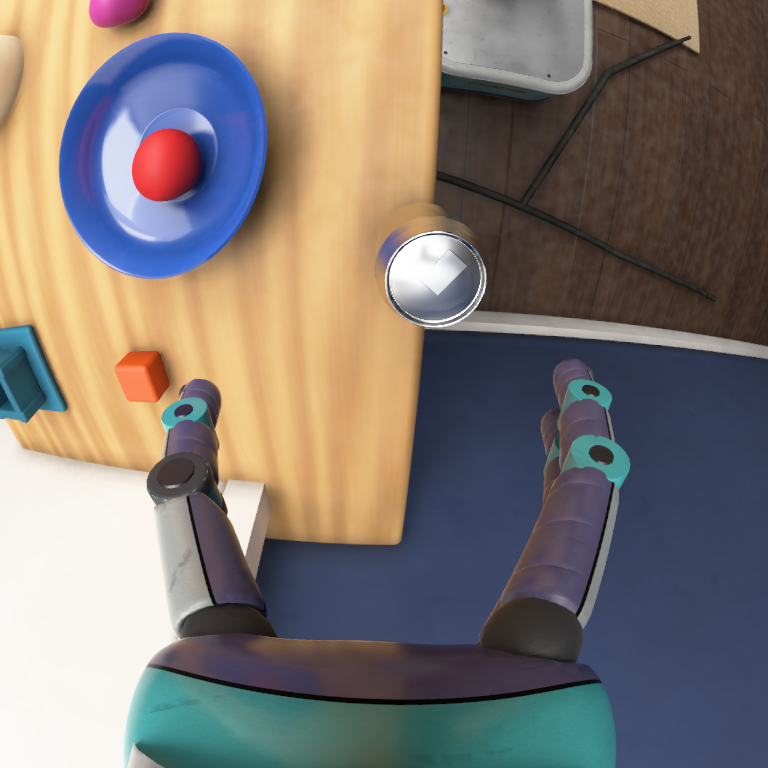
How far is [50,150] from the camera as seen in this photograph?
0.605 feet

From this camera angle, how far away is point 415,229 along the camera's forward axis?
181 millimetres

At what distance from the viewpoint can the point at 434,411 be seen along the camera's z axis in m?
0.79

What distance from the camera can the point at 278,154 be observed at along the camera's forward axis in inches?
8.70

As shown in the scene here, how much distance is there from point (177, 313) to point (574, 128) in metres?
1.11

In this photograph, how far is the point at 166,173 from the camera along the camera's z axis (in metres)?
0.18

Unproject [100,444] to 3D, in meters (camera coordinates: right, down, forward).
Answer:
(-0.399, 0.085, 0.399)

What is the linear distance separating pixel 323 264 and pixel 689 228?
1.42 metres

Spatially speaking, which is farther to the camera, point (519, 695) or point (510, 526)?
point (510, 526)

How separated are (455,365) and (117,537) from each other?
0.83m

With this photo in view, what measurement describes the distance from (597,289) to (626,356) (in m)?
0.25

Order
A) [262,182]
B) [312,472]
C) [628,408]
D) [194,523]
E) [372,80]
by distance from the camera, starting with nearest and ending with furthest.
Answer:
[194,523]
[372,80]
[262,182]
[312,472]
[628,408]

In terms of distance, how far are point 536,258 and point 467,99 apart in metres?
0.53

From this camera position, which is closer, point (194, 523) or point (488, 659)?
point (488, 659)

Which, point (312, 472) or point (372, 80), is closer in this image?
point (372, 80)

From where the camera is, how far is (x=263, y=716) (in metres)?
0.03

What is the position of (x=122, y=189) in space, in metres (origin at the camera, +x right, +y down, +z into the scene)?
(-0.212, -0.158, 0.211)

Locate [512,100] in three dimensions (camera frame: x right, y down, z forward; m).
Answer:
(0.360, -0.795, 0.758)

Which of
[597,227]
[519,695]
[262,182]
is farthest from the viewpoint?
[597,227]

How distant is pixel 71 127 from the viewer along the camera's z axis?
148 millimetres

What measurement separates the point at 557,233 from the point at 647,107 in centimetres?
58.1

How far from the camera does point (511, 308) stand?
114.3 cm

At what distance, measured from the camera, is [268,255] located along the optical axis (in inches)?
10.51
